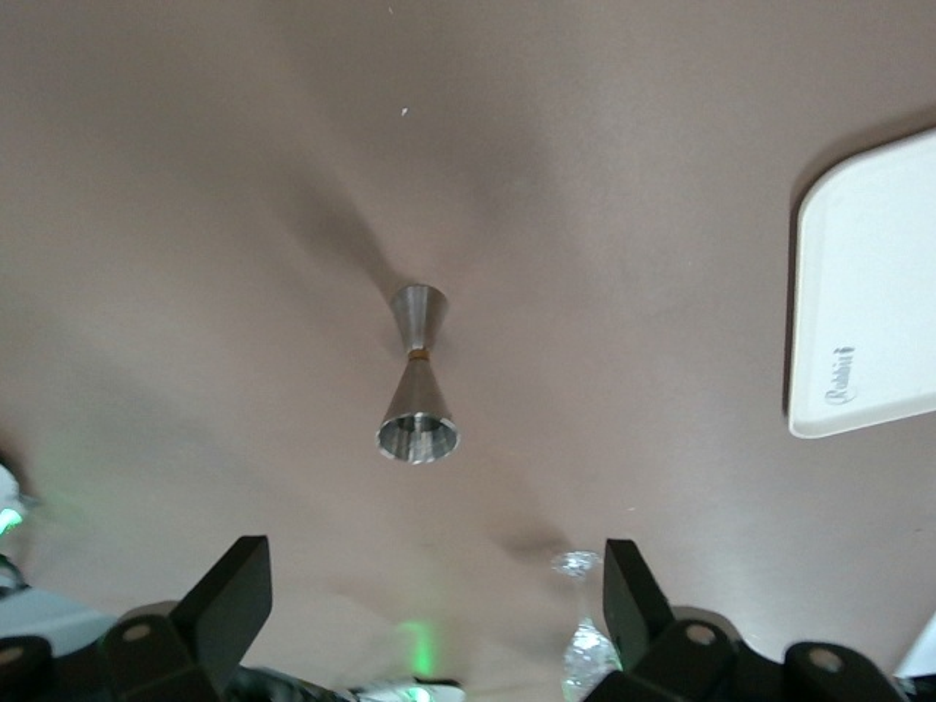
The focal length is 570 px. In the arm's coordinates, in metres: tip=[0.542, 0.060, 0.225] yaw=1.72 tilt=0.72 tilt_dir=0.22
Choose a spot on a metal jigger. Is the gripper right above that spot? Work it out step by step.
Metal jigger: at (417, 432)
Spot straight below the gripper: (425, 173)
Offset right in the picture ~ -0.015 m
Offset up in the picture ~ -0.106 m
Picture right, in the arm's axes = (cos(yaw), sin(yaw)) = (cos(1.72), sin(1.72)) = (-0.149, 0.989)
Picture up, in the arm's axes = (-sin(yaw), cos(yaw)) = (-0.989, -0.149)
Move = offset right * picture right + offset up * picture up = -0.015 * (-0.149, 0.989) + (-0.106) * (-0.989, -0.149) = (0.107, 0.001) m
Goal = tip + move = (0.542, 0.060) + (0.107, 0.001) = (0.649, 0.061) m
Distance to move = sqrt(0.107**2 + 0.001**2) = 0.107 m
Lined up (within 0.02 m)? 0.107 >= 0.02, so no
